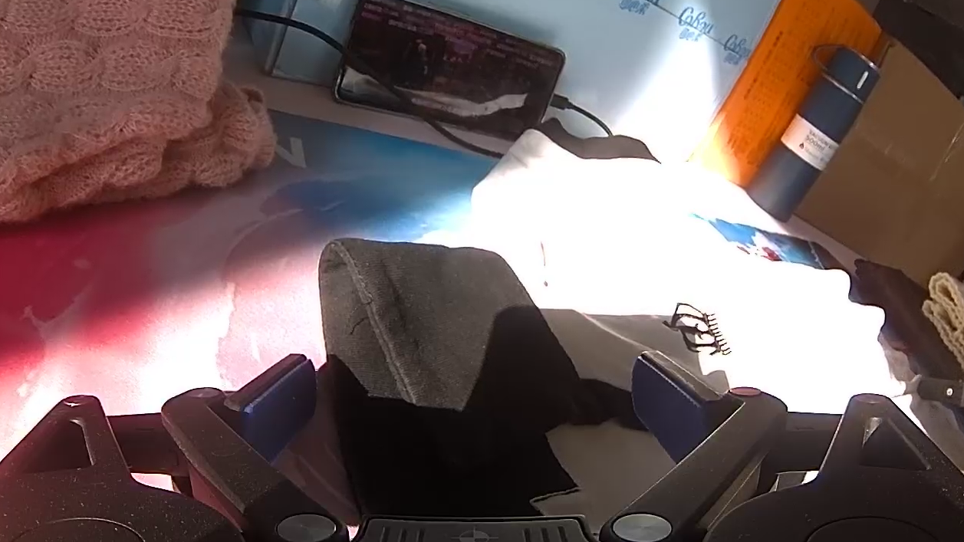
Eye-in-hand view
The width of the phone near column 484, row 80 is 0.066 metres.
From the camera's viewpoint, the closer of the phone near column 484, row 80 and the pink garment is the pink garment.
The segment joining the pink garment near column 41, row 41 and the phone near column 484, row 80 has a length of 0.274 metres.
